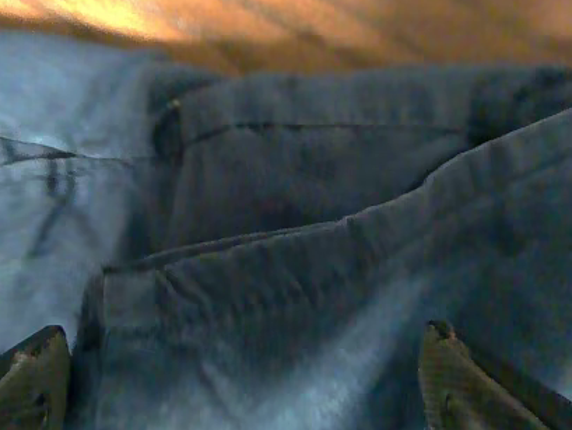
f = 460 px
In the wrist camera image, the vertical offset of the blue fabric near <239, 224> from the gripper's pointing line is 8 mm up.
